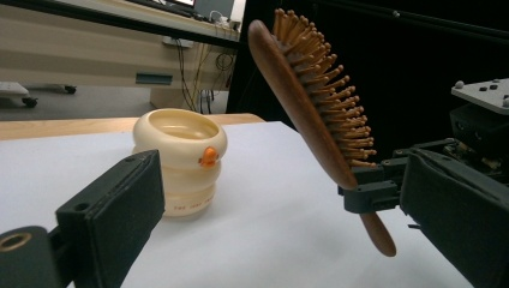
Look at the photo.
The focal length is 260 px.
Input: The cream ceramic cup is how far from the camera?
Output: roughly 25.6 cm
